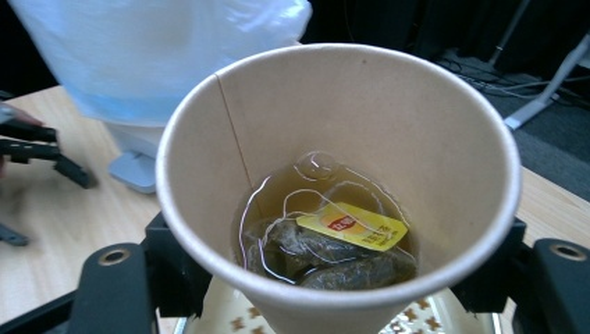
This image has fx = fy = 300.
**Determine whether the spot at pixel <548, 78> or the spot at pixel <548, 169> is closer to the camera.**
the spot at pixel <548, 169>

**Does the brown paper cup at <334, 187> sit beyond the 6 cm mark from the camera?**
yes

